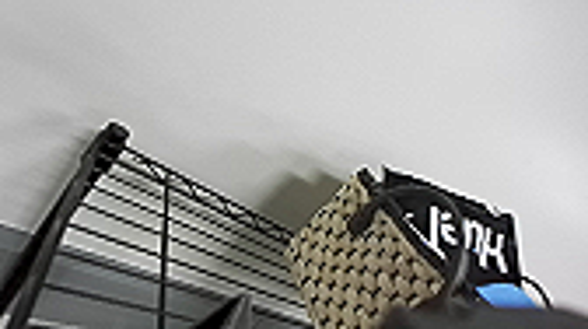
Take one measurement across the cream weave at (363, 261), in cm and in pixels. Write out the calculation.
Real size ≈ 14.4 cm
Edge pixels: (309, 308), (397, 233)
Size in pixels = √((397 - 309)² + (308 - 233)²) = 116 px
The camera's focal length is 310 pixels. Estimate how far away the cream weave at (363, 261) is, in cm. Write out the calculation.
Distance from the camera = focal length × real size / size in pixels = 310 × 14.4 / 116 = 38.5 cm
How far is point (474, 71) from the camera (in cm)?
56.9
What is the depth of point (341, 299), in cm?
37.2
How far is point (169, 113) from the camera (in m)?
0.46
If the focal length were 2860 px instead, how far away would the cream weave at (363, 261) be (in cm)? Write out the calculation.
Distance from the camera = focal length × real size / size in pixels = 2860 × 14.4 / 116 = 355.0 cm
